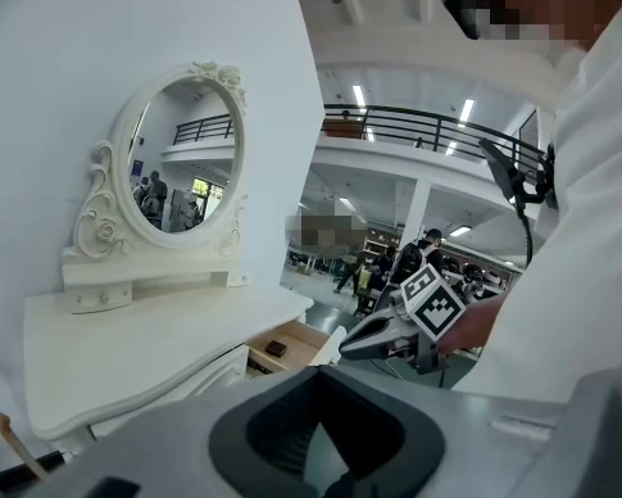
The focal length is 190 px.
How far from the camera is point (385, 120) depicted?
3.419 m

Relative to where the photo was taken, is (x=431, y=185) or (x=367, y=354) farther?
(x=431, y=185)

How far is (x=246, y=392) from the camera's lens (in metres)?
0.068

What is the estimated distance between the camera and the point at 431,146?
3.284m

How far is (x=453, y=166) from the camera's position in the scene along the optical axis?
2.811 meters

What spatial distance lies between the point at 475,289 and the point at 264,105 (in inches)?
145.80

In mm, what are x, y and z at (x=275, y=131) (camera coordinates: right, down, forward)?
(-204, -685, 1049)

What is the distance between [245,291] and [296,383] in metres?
0.813

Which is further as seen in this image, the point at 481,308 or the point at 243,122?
the point at 243,122

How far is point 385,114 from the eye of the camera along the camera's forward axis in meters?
3.383

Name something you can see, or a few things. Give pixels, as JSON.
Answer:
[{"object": "drawer", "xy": [287, 343]}]

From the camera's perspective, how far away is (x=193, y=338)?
0.408m

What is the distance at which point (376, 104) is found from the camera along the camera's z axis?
10.973 ft

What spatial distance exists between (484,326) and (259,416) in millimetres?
312

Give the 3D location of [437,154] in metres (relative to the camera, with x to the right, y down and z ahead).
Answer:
(2.178, -1.698, 2.919)

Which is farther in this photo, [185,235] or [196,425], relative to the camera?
[185,235]

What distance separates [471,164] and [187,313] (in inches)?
165.33

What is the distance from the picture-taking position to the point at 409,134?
3370mm
